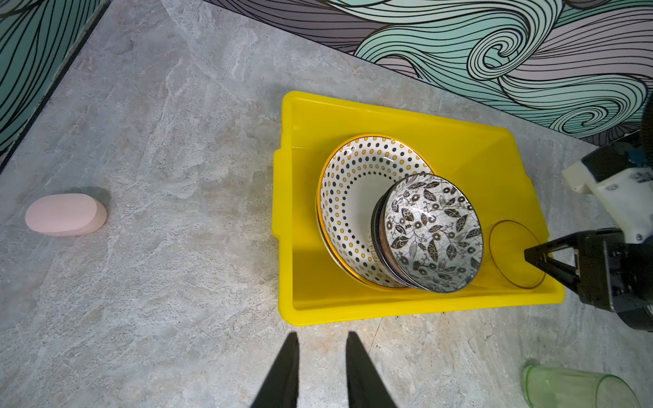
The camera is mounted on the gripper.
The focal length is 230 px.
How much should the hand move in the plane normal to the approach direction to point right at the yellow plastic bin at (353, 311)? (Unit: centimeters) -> Right: 3.2 cm, then down: 9.0 cm.
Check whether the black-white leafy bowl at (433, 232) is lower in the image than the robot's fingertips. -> No.
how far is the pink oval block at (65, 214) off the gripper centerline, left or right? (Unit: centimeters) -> Left: 26.9 cm.
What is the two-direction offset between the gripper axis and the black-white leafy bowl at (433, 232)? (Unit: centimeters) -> Right: 14.0 cm, then down: 6.2 cm.
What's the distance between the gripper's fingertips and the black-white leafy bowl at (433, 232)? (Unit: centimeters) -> About 23.4 cm.
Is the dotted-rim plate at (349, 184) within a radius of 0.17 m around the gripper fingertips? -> No.
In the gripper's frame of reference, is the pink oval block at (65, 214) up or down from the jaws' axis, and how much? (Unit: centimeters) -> Down: 2.4 cm.
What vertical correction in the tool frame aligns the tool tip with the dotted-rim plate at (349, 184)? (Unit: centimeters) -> Down: 3.0 cm.
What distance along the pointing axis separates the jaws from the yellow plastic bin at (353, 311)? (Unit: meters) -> About 0.093 m.
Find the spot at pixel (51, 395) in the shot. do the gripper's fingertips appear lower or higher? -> Higher.
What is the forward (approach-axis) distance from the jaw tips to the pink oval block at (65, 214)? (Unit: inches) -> About 6.2 in.
